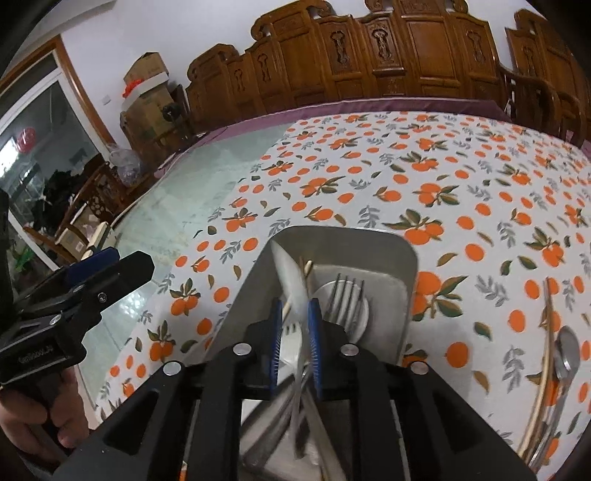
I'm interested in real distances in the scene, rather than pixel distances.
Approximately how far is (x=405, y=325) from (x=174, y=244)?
1.230 ft

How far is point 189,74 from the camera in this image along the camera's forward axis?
49.79 inches

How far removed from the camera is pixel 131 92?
1.131 metres

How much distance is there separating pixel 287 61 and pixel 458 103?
92.8 cm

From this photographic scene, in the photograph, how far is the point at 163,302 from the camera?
0.272m

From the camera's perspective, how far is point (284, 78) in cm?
104.3

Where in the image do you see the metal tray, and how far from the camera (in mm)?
(403,255), 154 mm

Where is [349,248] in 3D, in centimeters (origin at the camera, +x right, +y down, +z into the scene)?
(4.6, -0.1, 18.4)

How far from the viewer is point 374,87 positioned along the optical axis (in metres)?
0.856

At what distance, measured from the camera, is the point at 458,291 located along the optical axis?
157mm

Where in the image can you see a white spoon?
[290, 281]

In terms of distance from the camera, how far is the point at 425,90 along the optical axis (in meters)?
0.734

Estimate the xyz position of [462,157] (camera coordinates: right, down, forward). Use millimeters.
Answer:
(260, -143, 259)

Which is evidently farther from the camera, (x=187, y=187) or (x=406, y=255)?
(x=187, y=187)

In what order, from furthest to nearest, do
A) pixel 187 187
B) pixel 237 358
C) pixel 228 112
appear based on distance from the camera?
pixel 228 112 → pixel 187 187 → pixel 237 358

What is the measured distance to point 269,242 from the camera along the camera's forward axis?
0.192 m

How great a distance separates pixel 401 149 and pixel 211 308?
36.2 centimetres

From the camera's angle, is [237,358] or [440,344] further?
[440,344]

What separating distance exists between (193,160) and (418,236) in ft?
2.454
